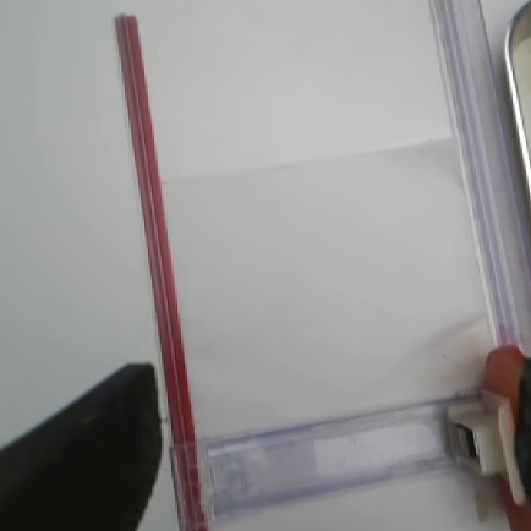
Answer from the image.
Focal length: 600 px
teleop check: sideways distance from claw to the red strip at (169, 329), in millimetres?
left 81 mm

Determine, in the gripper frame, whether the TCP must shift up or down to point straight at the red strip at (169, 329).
down

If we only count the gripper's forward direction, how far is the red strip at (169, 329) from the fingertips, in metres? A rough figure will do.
0.16 m

